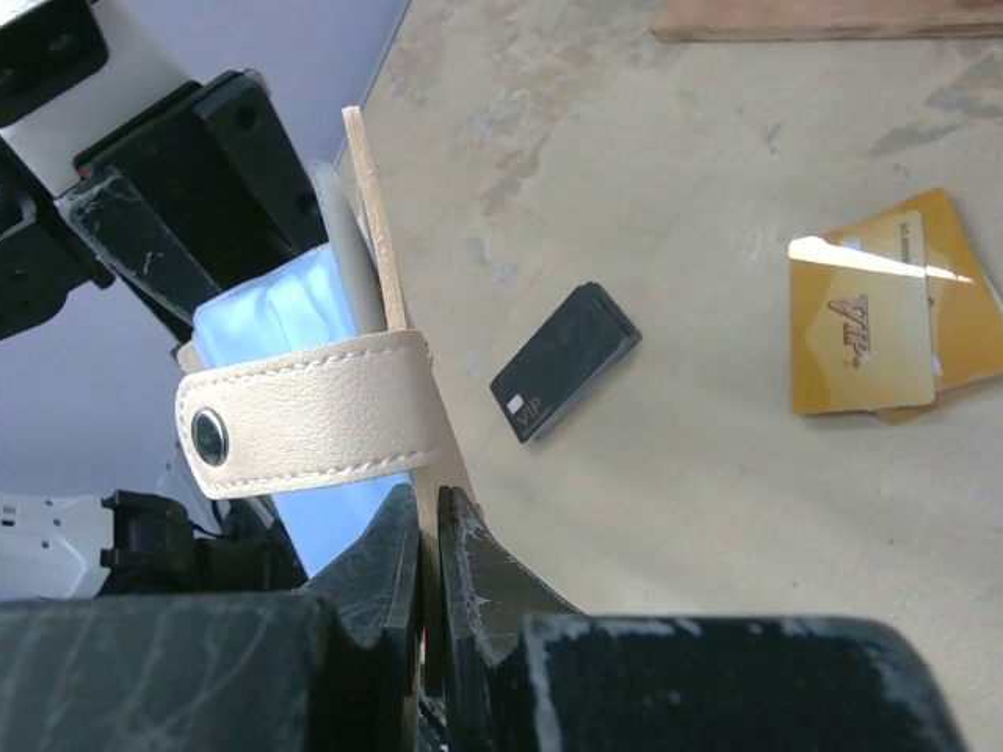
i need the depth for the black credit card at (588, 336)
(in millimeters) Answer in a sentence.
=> From the viewpoint of this photo, the black credit card at (588, 336) is 398mm away.
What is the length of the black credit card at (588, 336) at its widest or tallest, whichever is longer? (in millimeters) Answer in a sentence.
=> A ruler laid along the black credit card at (588, 336) would read about 94mm.
